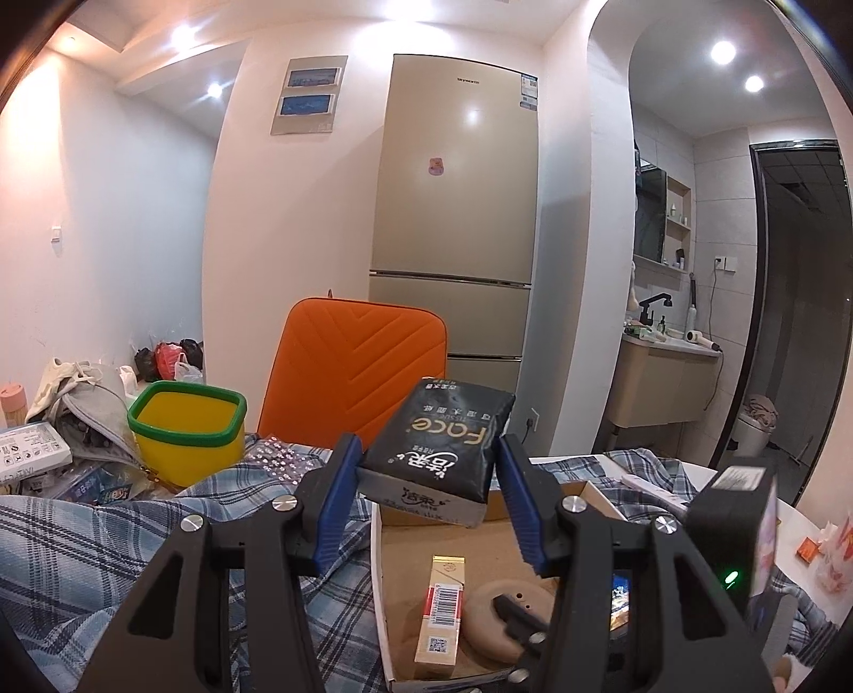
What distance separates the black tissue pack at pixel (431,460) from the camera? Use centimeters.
The range from the camera to the black tissue pack at pixel (431,460) is 10.3cm.
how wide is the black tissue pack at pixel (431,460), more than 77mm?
no
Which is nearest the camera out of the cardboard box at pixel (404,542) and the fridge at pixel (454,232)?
Of the cardboard box at pixel (404,542) and the fridge at pixel (454,232), the camera is closer to the cardboard box.
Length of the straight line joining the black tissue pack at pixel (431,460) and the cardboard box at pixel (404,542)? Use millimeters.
The vector from the black tissue pack at pixel (431,460) to the cardboard box at pixel (404,542) has a length of 218mm.
